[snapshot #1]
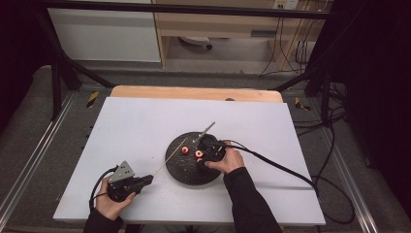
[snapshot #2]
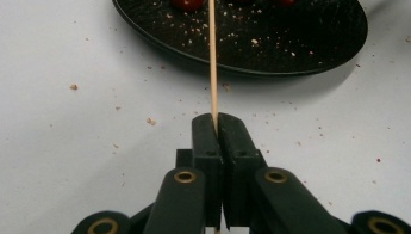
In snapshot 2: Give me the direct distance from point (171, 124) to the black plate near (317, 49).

4.7 inches or so.

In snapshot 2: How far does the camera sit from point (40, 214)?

4.3 inches, roughly.

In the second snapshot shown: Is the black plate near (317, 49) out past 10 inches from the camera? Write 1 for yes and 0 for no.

0

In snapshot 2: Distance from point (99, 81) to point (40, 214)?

Straight line: 3.3 inches.

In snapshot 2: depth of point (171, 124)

That's 5.9 inches.

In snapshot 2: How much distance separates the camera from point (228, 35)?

It's 7.7 inches away.

